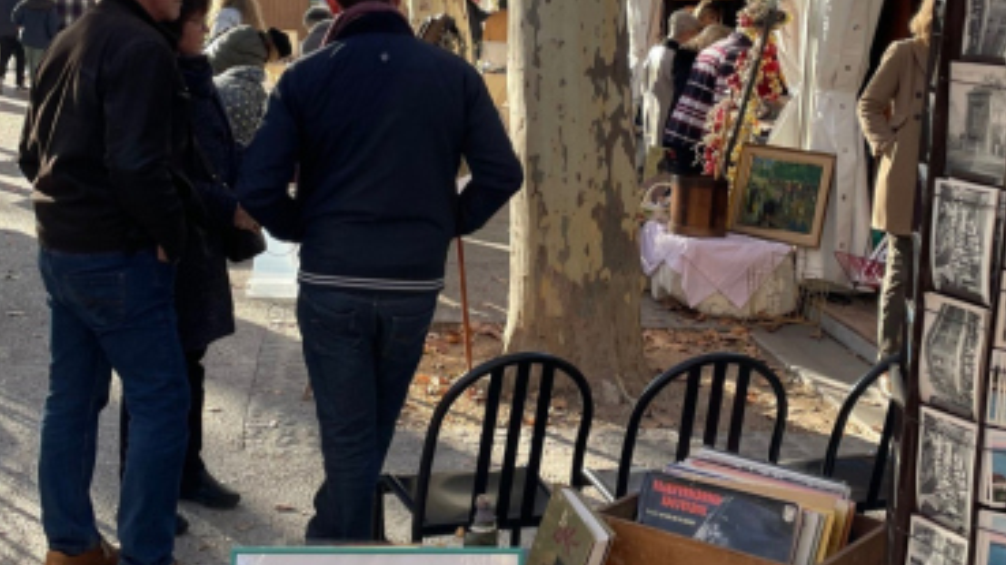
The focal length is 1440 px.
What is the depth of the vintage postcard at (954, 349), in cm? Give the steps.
Edge pixels: (959, 300), (946, 411)
Physical span ≈ 20.3 cm
Span in pixels = √((959 − 946)² + (411 − 300)²) = 112 px
Depth = focal length × physical span / span in pixels = 1440 × 20.3 / 112 = 261.0 cm
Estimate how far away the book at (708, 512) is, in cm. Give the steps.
Edge pixels: (638, 495), (799, 536)
Physical span ≈ 36.2 cm
Span in pixels = √((799 − 638)² + (536 − 495)²) = 166 px
Depth = focal length × physical span / span in pixels = 1440 × 36.2 / 166 = 314.0 cm
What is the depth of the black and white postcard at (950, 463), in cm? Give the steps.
Edge pixels: (949, 414), (942, 525)
Physical span ≈ 20.5 cm
Span in pixels = √((949 − 942)² + (525 − 414)²) = 111 px
Depth = focal length × physical span / span in pixels = 1440 × 20.5 / 111 = 265.9 cm
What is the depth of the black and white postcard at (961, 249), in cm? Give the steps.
Edge pixels: (970, 182), (955, 297)
Physical span ≈ 20.8 cm
Span in pixels = √((970 − 955)² + (297 − 182)²) = 116 px
Depth = focal length × physical span / span in pixels = 1440 × 20.8 / 116 = 258.2 cm
